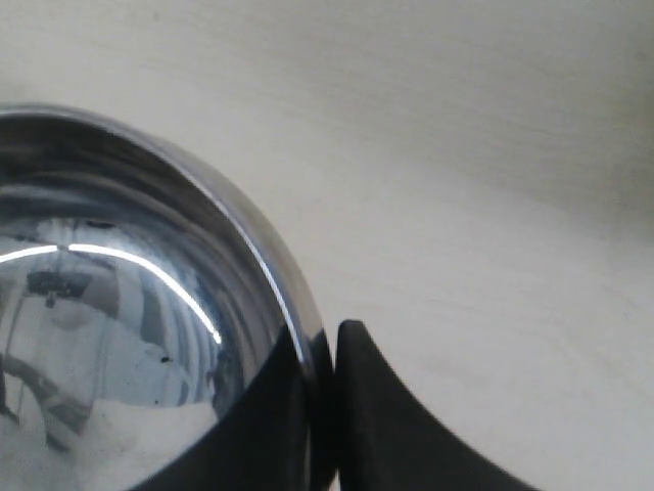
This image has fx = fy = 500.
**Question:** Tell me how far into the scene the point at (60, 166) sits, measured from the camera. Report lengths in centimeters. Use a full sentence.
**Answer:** The point at (60, 166) appears at a camera distance of 13.4 cm.

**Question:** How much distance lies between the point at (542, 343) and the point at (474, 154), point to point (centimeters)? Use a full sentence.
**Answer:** The direct distance between the point at (542, 343) and the point at (474, 154) works out to 6.5 cm.

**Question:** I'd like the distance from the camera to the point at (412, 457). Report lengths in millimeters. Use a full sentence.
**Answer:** The point at (412, 457) sits 66 mm from the camera.

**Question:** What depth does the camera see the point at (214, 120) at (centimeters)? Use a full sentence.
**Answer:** The depth of the point at (214, 120) is 18.1 cm.

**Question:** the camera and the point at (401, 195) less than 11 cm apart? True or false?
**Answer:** false

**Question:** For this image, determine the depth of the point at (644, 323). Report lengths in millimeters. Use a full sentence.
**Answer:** The point at (644, 323) sits 160 mm from the camera.

